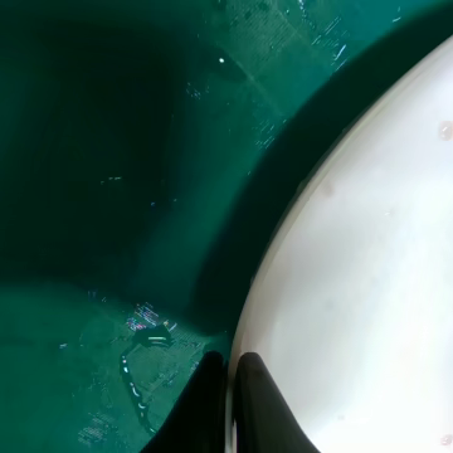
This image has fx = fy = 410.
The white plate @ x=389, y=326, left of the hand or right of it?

right

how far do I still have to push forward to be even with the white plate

0.6 in

